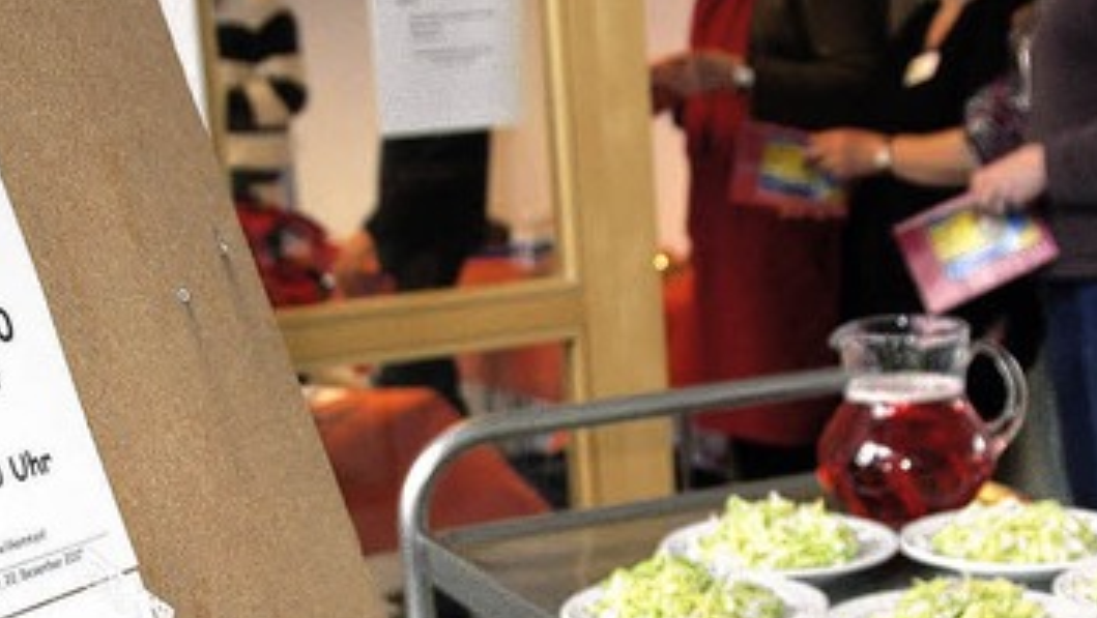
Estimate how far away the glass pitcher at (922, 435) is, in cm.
178.8
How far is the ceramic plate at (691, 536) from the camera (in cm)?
173.4
